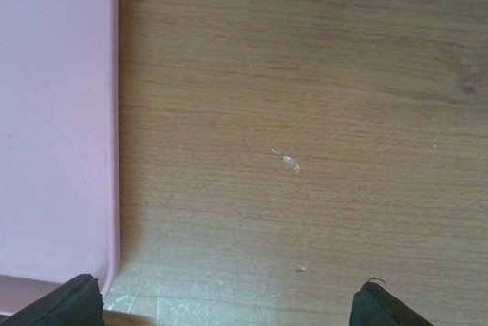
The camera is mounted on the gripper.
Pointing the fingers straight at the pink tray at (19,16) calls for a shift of 9 centimeters to the left and 6 centimeters up.
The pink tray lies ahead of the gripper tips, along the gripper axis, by 9 centimeters.
